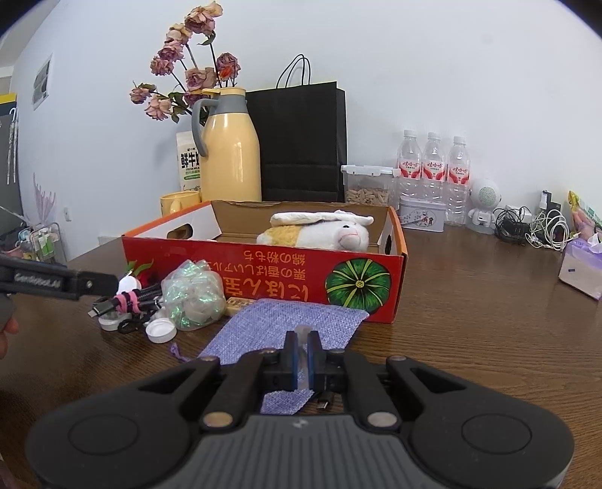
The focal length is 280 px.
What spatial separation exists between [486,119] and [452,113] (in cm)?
9.8

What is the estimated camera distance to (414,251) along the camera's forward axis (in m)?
0.45

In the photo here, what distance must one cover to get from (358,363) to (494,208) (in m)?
0.69

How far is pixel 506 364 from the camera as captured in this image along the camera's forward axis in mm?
190

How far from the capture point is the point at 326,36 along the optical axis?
0.56 meters

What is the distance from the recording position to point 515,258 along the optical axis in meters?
0.42

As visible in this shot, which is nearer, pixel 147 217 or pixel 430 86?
pixel 430 86

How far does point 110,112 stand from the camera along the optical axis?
87.9 centimetres

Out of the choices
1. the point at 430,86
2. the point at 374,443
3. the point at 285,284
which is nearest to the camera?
the point at 374,443

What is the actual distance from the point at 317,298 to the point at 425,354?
112mm

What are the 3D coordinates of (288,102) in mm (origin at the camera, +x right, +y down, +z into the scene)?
(-33, -409, 587)

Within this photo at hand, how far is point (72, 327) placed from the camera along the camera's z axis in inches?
9.40

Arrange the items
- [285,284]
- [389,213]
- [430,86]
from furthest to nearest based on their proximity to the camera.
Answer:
[430,86]
[389,213]
[285,284]

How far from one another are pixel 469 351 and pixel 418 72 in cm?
68.4

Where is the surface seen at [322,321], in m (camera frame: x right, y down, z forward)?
(0.016, 0.038, 0.215)

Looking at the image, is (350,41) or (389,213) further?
(350,41)

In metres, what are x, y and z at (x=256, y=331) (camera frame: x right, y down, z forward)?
(-0.037, 0.048, 0.219)

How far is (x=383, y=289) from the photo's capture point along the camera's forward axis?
243 millimetres

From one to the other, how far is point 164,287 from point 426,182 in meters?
0.61

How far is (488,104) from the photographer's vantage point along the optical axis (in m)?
0.50

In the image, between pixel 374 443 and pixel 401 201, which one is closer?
pixel 374 443

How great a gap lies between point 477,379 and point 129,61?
4.660 feet

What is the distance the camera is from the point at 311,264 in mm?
250
